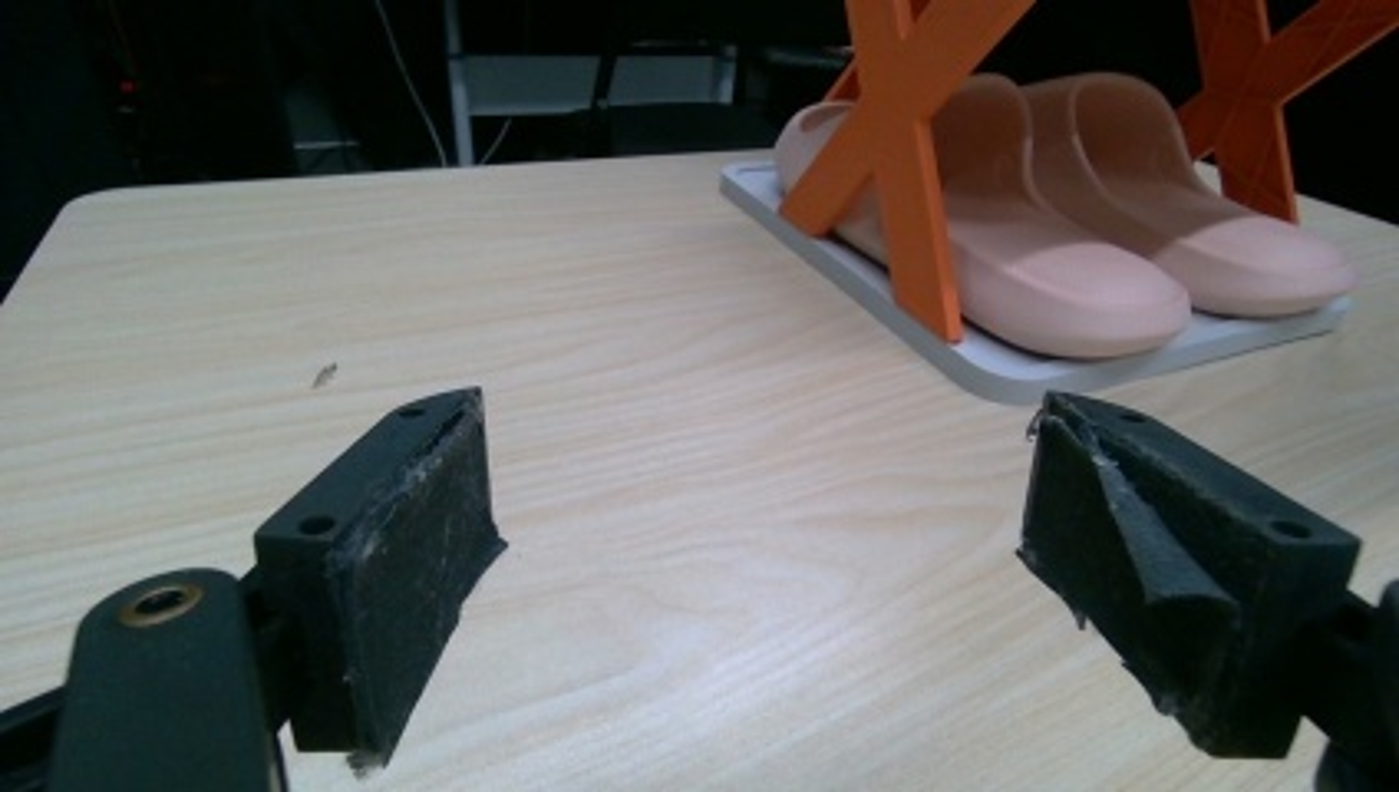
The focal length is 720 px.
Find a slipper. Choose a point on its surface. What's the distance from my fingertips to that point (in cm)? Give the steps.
Where the fingertips would meet: at (760, 443), depth ≈ 11.4 cm
Slipper: at (1120, 179), depth ≈ 38.1 cm
Ahead = object depth − fingertip depth = 38.1 − 11.4 = 26.7 cm
Right of the fingertips ≈ 21.5 cm
Down from the fingertips ≈ -12.3 cm
Straight-line distance = √(ahead² + right² + down²) = √(26.7² + 21.5² + (-12.3)²) = 36.4 cm
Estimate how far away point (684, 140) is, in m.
1.256
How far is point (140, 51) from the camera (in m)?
1.553
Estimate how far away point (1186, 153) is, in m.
0.381
